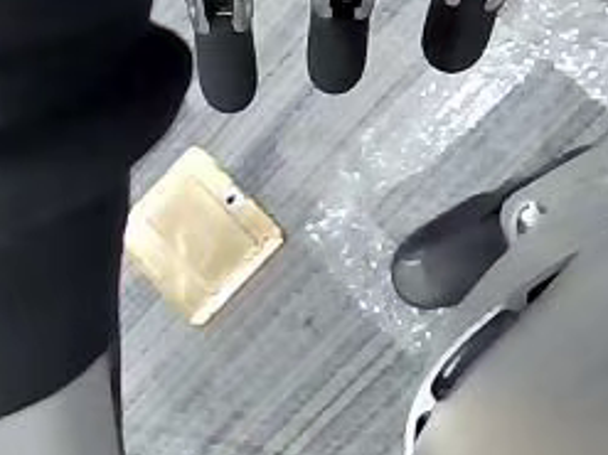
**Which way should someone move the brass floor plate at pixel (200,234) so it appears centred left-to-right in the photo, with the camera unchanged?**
right

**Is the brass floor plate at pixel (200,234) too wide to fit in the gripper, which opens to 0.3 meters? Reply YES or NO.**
NO

